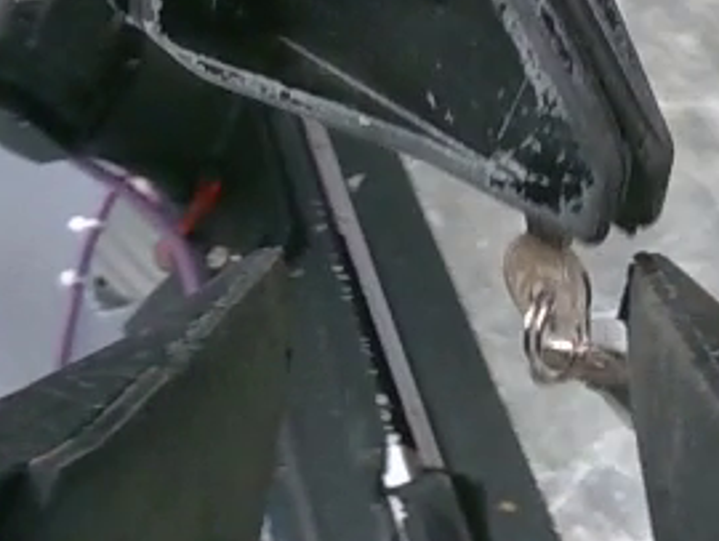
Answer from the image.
the point at [105, 217] camera depth (centimetres)	56.8
which nearer the point at [712, 185] vs the point at [256, 350]	point at [256, 350]
distance between the point at [520, 499] and the point at [105, 217] (centimetres)	31.7
the point at [171, 27] distance from the point at [440, 219] (centimetres)	23.5
